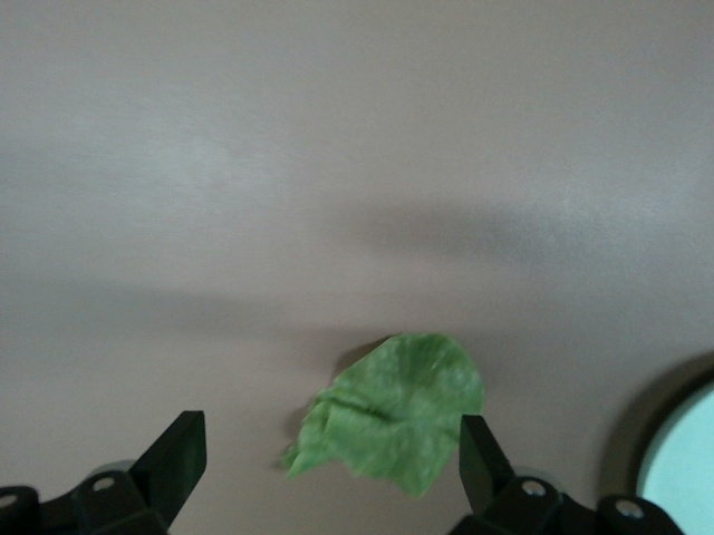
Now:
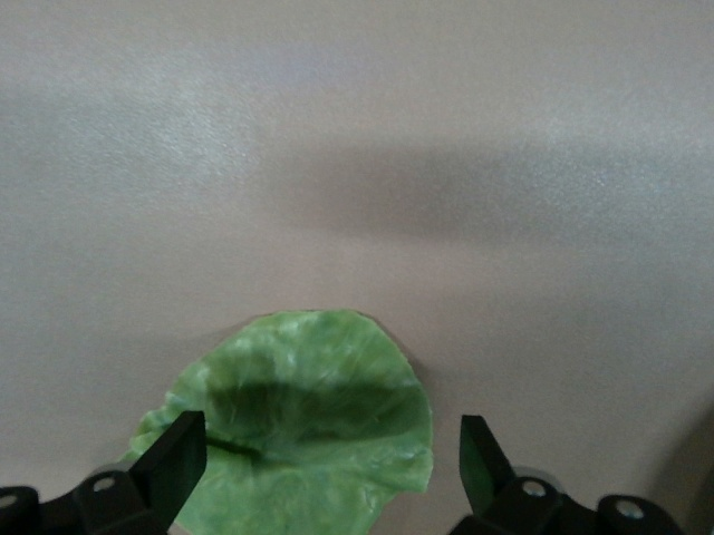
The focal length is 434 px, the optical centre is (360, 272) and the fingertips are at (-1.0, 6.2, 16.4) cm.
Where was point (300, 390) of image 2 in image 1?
[413, 377]
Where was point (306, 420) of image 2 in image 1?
[416, 392]
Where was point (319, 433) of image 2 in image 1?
[422, 402]
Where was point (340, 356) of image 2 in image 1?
[437, 358]
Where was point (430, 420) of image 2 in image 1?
[482, 397]
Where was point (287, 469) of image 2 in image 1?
[403, 423]
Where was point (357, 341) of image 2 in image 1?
[446, 351]
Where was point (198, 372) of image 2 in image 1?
[359, 365]
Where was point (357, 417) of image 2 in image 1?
[443, 393]
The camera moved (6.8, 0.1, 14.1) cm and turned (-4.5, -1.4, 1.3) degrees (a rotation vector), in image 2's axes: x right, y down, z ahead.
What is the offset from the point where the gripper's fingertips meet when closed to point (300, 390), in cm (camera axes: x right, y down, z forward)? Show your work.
In image 1: (413, 377)
Lens distortion: small
Corrected for the turn = (413, 377) rotated by (4.5, 1.4, -1.3) degrees = (425, 340)
Parallax in x = 425 - 300 = 125 px
Pixels from centre = 425 - 360 = 65 px
Depth = (focal length · move right - pixels from centre · move ahead) / parallax = (434 · 6.8 - 65 · 14.1) / 125 = (2951.2 - 916.5) / 125 = 2034.7 / 125 = 16.3 cm
Right of the camera = (x - centre x) · depth / focal length = (300 - 360) · 16.3 / 434 = -2.3 cm
Down from the camera = (y - centre y) · depth / focal length = (390 - 272) · 16.3 / 434 = 4.4 cm
Offset = (right, down, depth) - fingertips = (-2.3, 4.4, 16.3) - (-1.0, 6.2, 16.4) = (-1.3, -1.8, -0.1) cm
Would the fingertips close on that exact spot? no
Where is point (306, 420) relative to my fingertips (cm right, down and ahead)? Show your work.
In image 1: (416, 392)
Lens distortion: small
Corrected for the turn = (416, 392) rotated by (4.5, 1.4, -1.3) degrees = (428, 355)
Parallax in x = 428 - 306 = 122 px
Pixels from centre = 428 - 360 = 68 px
Depth = (focal length · move right - pixels from centre · move ahead) / parallax = (434 · 6.8 - 68 · 14.1) / 122 = (2951.2 - 958.8) / 122 = 1992.4 / 122 = 16.3 cm
Right of the camera = (x - centre x) · depth / focal length = (306 - 360) · 16.3 / 434 = -2.0 cm
Down from the camera = (y - centre y) · depth / focal length = (420 - 272) · 16.3 / 434 = 5.6 cm
Offset = (right, down, depth) - fingertips = (-2.0, 5.6, 16.3) - (-1.0, 6.2, 16.4) = (-1.0, -0.6, -0.1) cm
Would the fingertips close on that exact spot? yes
